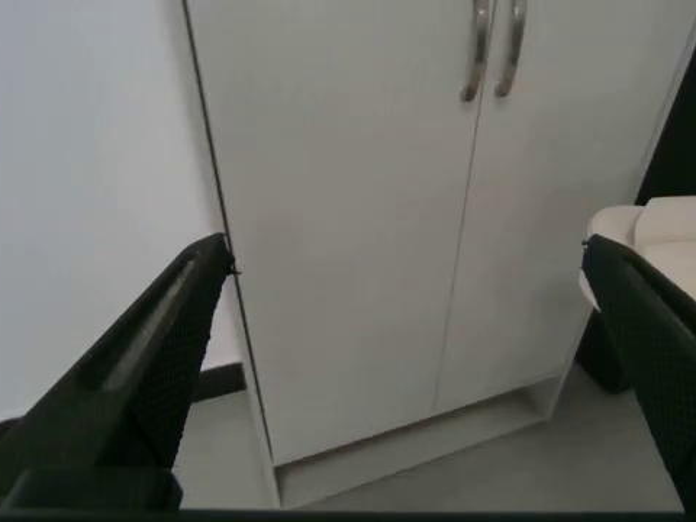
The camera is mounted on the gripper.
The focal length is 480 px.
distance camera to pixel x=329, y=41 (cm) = 33.1
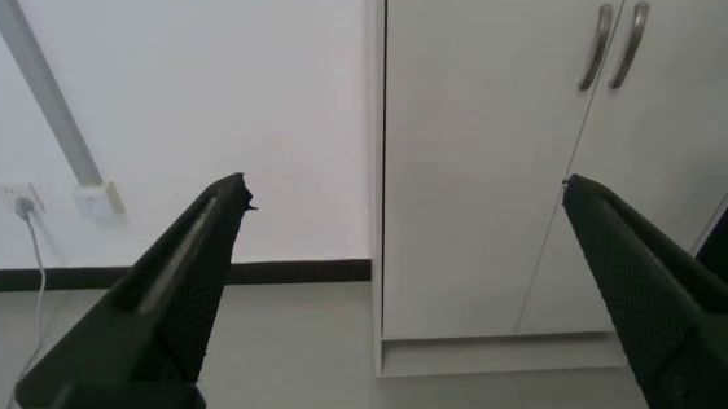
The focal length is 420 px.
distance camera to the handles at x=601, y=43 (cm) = 40.6
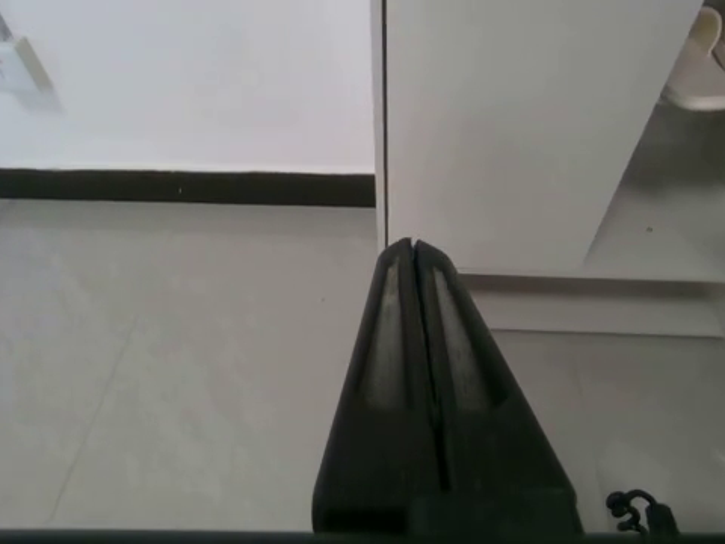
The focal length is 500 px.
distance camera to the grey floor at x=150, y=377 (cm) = 64.3
